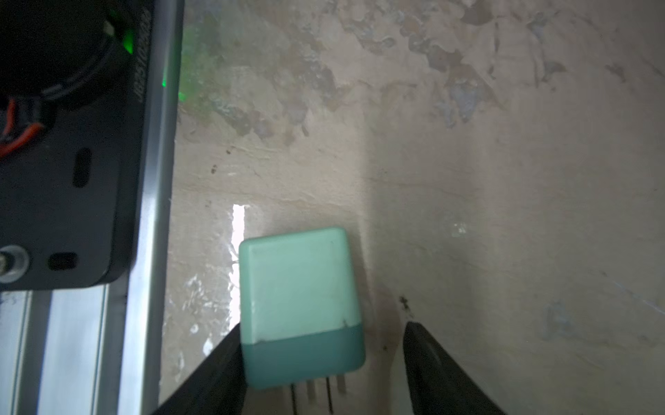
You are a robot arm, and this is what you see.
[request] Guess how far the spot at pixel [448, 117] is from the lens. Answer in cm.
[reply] I'd say 12.1 cm.
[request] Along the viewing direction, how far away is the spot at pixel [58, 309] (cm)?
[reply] It's roughly 9.7 cm from the lens.
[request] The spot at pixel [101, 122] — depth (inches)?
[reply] Looks like 3.9 in.
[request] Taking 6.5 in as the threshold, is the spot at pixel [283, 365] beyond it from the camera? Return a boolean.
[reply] false
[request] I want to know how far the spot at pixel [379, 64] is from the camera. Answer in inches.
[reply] 4.8 in from the camera.
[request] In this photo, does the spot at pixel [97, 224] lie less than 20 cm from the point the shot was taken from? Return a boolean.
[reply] true
